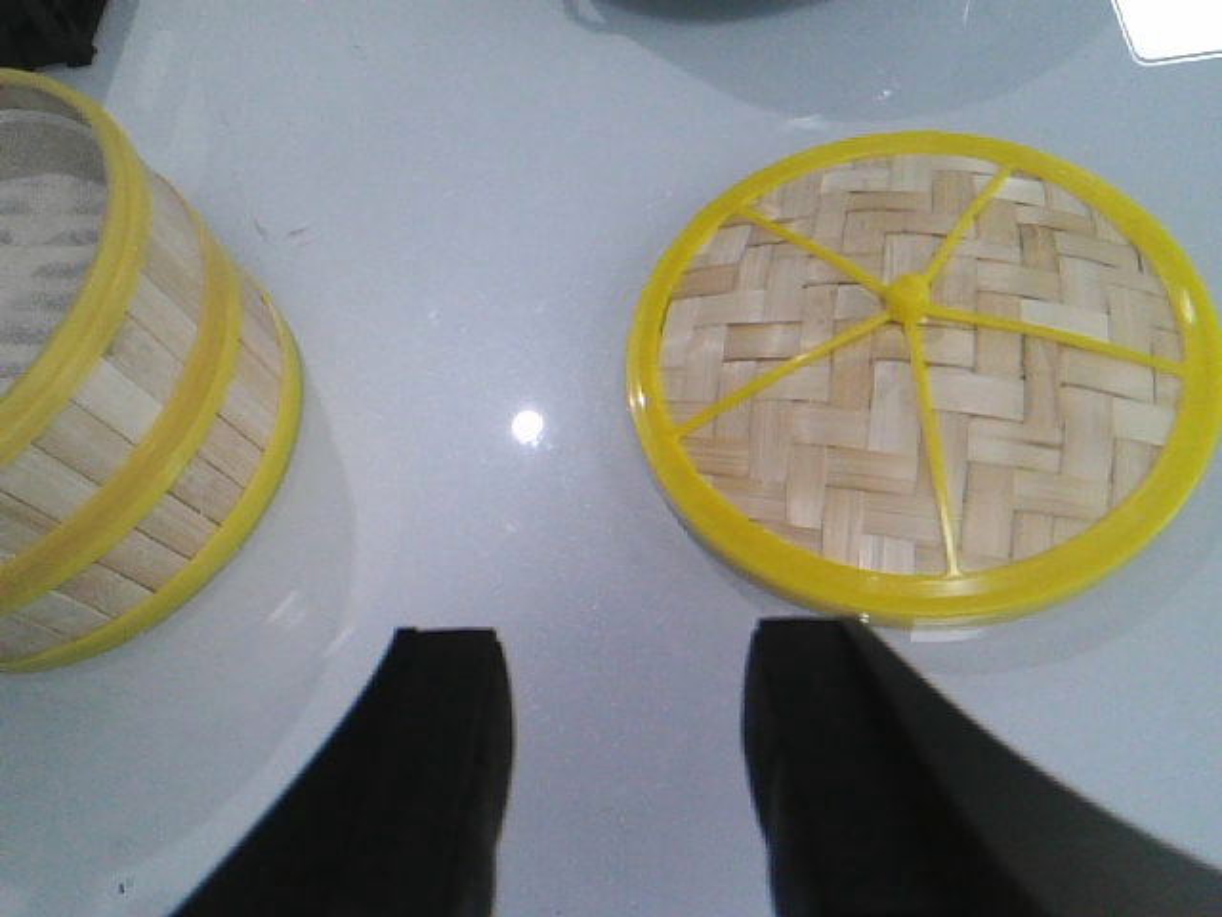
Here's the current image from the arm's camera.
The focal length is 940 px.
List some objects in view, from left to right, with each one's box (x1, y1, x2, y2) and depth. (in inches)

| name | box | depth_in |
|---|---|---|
| woven bamboo basket | [0, 71, 300, 671] | 13.5 |
| black plastic object | [178, 630, 514, 917] | 3.1 |
| round woven bamboo lid | [628, 132, 1222, 623] | 13.3 |
| black plastic object | [743, 619, 1222, 917] | 3.2 |

